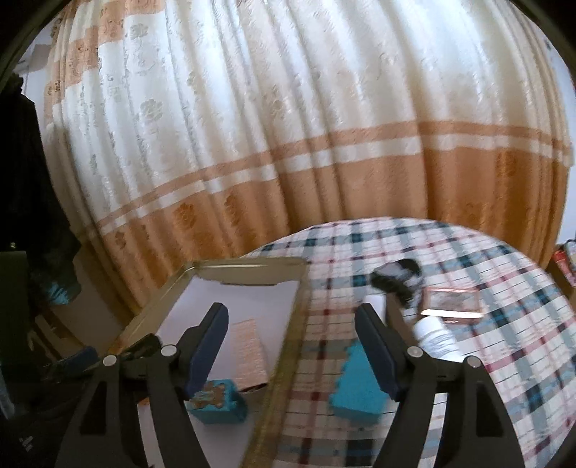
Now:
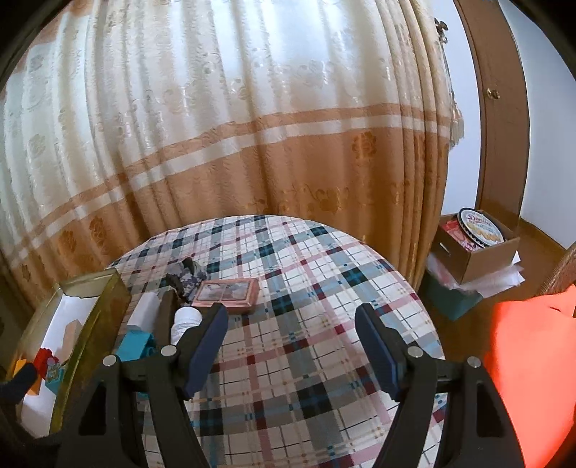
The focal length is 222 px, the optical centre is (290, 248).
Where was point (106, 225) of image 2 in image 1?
[241, 204]
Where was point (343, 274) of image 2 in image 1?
[535, 293]
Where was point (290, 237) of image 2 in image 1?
[483, 251]
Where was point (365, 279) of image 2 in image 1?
[549, 300]
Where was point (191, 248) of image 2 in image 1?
[377, 246]
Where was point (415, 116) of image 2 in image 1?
[548, 144]
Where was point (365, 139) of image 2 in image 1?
[506, 158]
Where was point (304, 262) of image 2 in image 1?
[504, 278]
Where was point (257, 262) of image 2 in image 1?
[462, 272]
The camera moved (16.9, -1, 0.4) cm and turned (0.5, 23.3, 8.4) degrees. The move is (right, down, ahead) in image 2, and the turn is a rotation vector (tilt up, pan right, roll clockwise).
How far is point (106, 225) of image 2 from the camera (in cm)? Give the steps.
Same point in image 1: (241, 204)
Lens distortion: too large to triangulate
Estimated depth ≈ 46.7 cm
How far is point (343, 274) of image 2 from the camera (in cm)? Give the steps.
Same point in image 1: (535, 293)
Lens distortion: too large to triangulate
Estimated depth ≈ 23.8 cm
